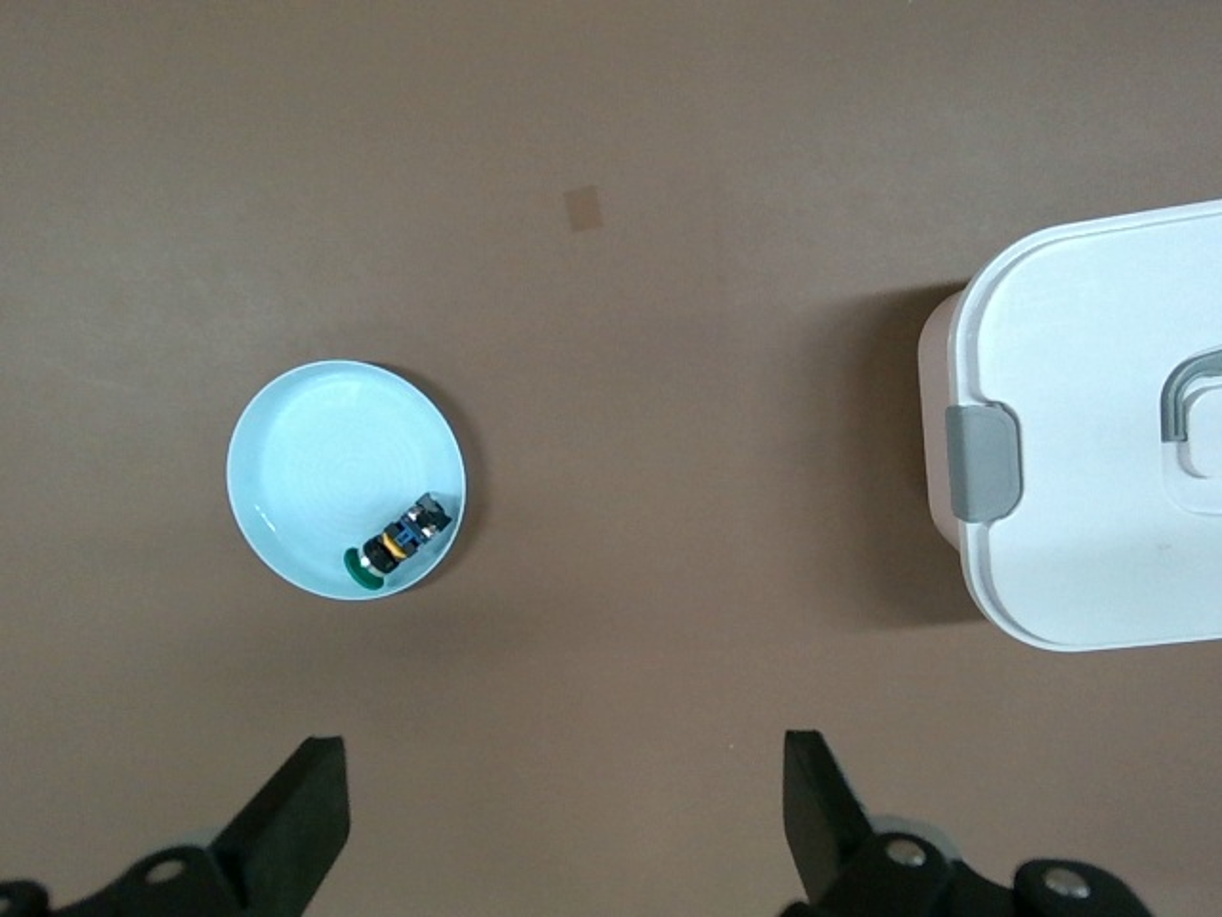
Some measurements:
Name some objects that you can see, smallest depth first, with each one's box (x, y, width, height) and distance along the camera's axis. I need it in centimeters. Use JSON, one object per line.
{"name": "white plastic storage box", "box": [920, 201, 302, 449], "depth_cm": 39.3}
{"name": "light blue plate", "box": [227, 361, 239, 239], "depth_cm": 57.2}

